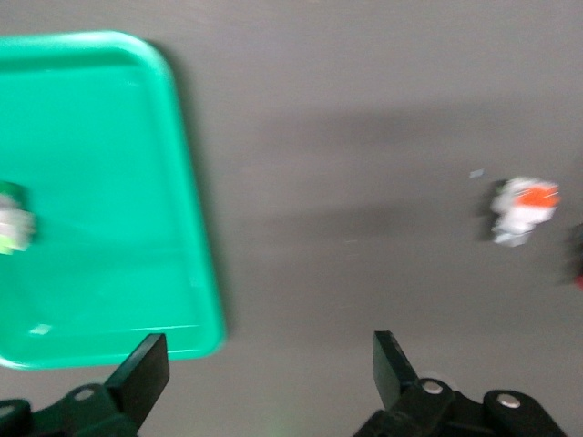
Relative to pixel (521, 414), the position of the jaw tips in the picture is higher.
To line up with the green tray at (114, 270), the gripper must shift left.
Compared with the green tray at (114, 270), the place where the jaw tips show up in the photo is lower.
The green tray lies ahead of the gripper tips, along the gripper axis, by 22 cm.
